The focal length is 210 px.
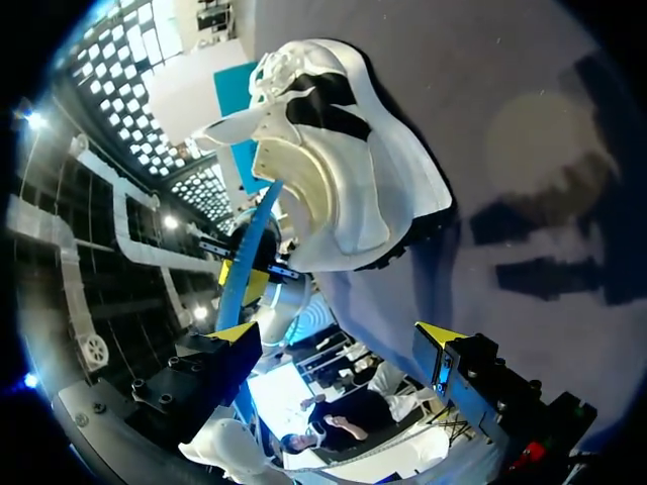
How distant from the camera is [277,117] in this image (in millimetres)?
134

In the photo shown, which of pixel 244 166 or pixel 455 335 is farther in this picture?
pixel 244 166

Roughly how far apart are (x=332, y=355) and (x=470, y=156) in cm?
455.9

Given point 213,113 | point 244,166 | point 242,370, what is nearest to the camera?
point 242,370

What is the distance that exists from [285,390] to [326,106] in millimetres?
2251

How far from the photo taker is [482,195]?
0.11 m

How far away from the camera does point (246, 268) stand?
0.12 meters

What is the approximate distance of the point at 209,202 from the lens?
251.31 inches

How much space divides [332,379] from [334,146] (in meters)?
4.46

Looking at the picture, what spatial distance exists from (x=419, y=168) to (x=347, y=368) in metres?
3.95

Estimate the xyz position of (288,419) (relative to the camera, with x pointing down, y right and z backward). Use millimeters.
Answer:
(1797, -513, -1648)

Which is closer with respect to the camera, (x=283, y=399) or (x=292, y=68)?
(x=292, y=68)

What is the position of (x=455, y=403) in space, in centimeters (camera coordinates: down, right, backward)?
(6.1, 4.6, -5.7)

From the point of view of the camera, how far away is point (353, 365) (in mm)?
3406

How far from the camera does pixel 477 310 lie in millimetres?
153

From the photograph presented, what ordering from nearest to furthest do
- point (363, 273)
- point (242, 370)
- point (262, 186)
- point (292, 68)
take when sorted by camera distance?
point (242, 370)
point (292, 68)
point (363, 273)
point (262, 186)

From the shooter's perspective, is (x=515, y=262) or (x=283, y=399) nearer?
(x=515, y=262)

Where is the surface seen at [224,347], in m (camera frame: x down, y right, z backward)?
(0.040, -0.045, -0.070)

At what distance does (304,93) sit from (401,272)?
0.729ft

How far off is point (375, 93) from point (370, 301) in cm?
35.3

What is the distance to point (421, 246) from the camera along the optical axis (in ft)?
0.66

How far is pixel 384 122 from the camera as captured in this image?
0.14 meters

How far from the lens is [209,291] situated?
600.9cm
